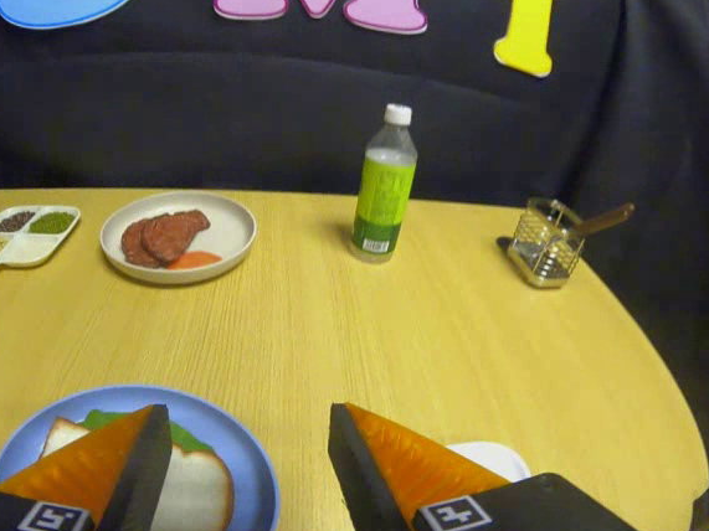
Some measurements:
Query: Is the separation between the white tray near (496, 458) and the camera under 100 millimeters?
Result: Nope.
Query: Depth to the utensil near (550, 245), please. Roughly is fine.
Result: Looks like 532 millimeters.
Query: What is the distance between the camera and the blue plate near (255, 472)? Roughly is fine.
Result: It's roughly 243 millimeters from the lens.
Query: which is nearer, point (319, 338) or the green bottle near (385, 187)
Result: Point (319, 338) is closest.
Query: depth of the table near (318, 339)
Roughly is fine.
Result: Maybe 401 millimeters.
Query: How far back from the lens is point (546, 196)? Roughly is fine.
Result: Maybe 918 millimeters.
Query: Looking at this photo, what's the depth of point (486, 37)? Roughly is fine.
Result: It's roughly 632 millimeters from the lens.
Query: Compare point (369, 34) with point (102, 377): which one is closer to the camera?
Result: It looks like point (102, 377) is nearer.
